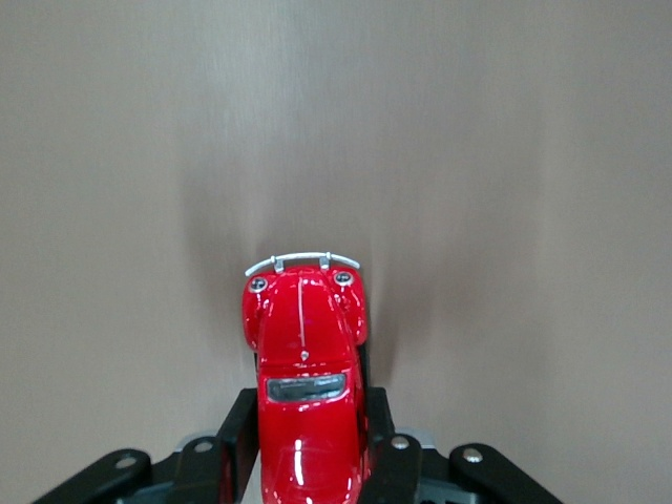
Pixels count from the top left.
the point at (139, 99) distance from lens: 15.4 centimetres
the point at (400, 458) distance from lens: 10.8 centimetres
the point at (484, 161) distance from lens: 16.0 centimetres
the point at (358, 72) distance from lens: 15.4 centimetres
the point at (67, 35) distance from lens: 15.1 centimetres
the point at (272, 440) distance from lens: 13.1 centimetres
